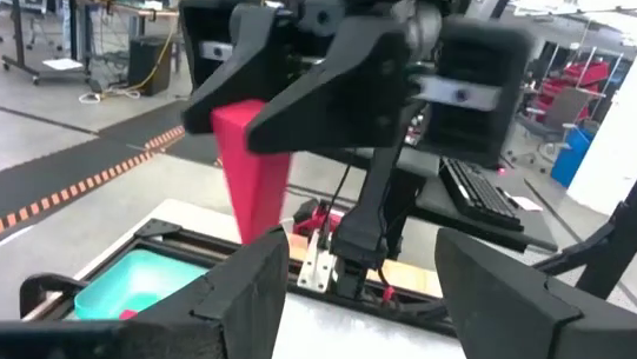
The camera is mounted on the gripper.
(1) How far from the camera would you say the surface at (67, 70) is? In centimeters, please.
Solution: Estimated at 371.5 cm.
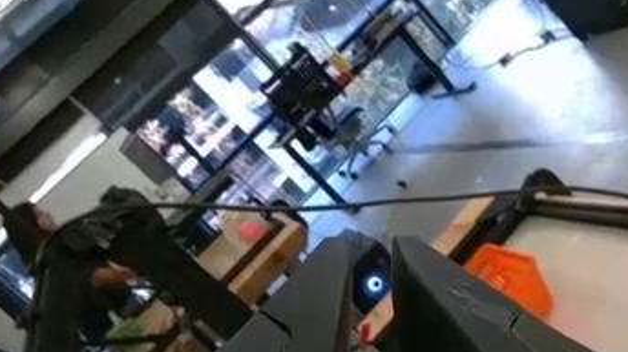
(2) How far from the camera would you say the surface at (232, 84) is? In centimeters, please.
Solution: Estimated at 365.3 cm.
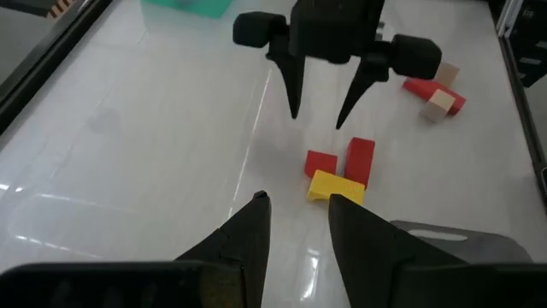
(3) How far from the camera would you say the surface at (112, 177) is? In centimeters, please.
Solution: Estimated at 34.2 cm.
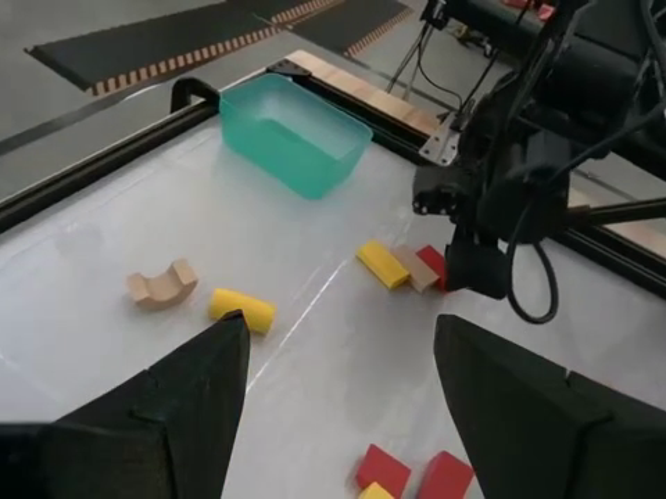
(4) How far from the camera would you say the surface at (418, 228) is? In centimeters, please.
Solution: Estimated at 60.2 cm.
